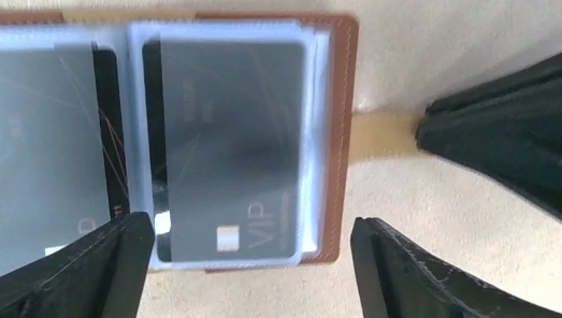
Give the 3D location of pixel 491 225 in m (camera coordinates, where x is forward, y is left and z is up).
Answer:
(0.239, -0.109, -0.034)

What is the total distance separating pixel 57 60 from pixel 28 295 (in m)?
0.088

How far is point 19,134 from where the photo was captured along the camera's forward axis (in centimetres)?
14.8

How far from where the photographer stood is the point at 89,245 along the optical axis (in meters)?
0.109

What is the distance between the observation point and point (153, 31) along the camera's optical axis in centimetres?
14.8

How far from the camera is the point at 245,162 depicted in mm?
169

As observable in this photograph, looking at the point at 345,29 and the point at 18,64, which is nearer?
the point at 18,64

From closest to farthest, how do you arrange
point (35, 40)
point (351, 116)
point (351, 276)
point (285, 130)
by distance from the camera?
point (35, 40), point (285, 130), point (351, 116), point (351, 276)

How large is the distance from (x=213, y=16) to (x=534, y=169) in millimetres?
127

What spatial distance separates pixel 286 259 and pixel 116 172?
75 mm

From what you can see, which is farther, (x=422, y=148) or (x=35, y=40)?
(x=422, y=148)

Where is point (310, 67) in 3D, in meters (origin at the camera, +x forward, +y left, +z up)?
(0.164, -0.010, 0.033)

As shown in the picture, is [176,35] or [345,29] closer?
[176,35]

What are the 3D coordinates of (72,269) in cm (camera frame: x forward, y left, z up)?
(9.5, 4.3, -2.3)

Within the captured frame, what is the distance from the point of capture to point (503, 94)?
161 mm

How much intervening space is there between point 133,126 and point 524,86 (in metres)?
0.133

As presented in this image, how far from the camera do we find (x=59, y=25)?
0.150 metres

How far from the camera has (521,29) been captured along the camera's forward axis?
20.4 centimetres

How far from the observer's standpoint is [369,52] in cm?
18.6

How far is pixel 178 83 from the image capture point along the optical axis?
6.06 inches

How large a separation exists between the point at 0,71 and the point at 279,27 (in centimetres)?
9.0

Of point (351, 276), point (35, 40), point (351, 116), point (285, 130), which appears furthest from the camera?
point (351, 276)

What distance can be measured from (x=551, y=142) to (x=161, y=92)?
0.430 ft
